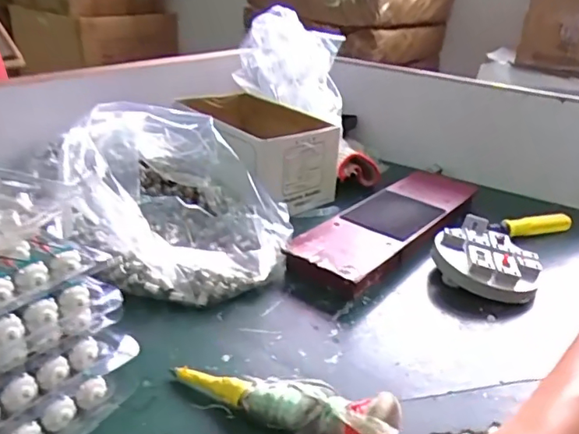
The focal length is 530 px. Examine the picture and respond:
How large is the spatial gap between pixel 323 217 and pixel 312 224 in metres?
0.020

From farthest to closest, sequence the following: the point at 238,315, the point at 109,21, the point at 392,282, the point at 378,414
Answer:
the point at 109,21
the point at 392,282
the point at 238,315
the point at 378,414

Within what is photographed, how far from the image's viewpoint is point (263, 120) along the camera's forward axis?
29.44 inches

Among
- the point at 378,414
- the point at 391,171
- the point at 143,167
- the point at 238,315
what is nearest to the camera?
the point at 378,414

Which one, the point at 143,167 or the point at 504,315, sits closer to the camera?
the point at 504,315

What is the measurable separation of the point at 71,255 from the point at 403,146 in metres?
0.644

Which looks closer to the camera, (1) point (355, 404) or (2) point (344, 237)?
(1) point (355, 404)

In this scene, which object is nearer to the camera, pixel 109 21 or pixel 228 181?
pixel 228 181

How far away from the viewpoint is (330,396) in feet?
1.029

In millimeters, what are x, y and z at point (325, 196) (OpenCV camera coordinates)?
(43, -24, 628)

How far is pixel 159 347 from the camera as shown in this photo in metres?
0.385

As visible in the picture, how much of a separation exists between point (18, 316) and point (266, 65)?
0.516 meters

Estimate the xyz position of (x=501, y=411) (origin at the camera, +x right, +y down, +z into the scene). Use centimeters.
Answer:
(14.1, 13.0, 33.9)

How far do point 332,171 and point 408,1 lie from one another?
116.9 centimetres

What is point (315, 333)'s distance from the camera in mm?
414

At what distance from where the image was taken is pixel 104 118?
503 millimetres

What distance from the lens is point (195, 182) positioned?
551 mm

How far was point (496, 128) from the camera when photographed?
903 mm

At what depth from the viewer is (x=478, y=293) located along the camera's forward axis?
1.514ft

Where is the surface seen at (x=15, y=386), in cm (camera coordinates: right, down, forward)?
(-15.0, 9.4, 30.4)

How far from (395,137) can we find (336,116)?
0.223 meters

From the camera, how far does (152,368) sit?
36.9 centimetres

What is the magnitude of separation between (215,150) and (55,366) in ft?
0.864
